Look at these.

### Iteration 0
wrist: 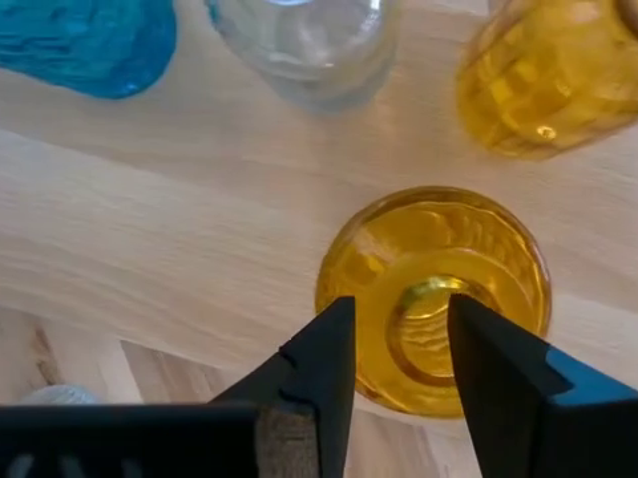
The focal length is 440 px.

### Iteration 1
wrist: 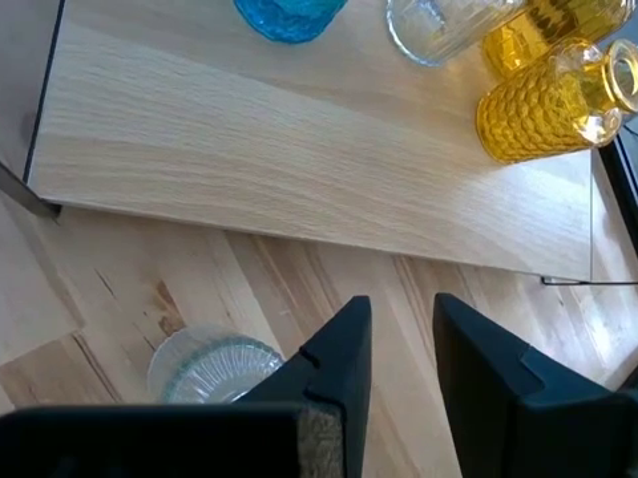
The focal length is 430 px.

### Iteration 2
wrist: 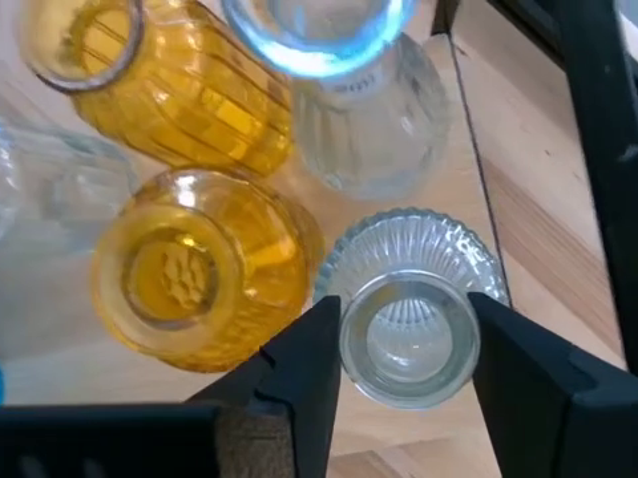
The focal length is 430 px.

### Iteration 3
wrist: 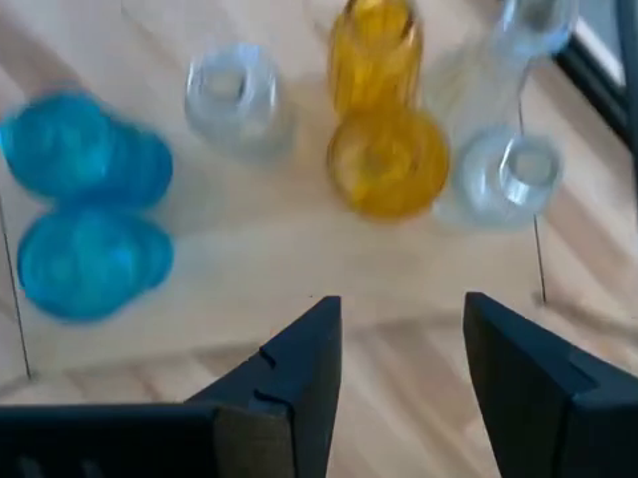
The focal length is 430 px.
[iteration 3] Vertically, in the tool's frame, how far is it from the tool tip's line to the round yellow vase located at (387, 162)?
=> Up: 1.3 cm
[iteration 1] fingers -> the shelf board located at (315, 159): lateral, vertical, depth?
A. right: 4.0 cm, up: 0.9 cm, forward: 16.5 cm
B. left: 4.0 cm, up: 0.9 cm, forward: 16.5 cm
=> B.
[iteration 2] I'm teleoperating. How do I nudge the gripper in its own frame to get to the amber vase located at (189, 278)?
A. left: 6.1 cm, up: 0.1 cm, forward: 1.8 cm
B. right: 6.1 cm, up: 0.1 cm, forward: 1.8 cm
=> A.
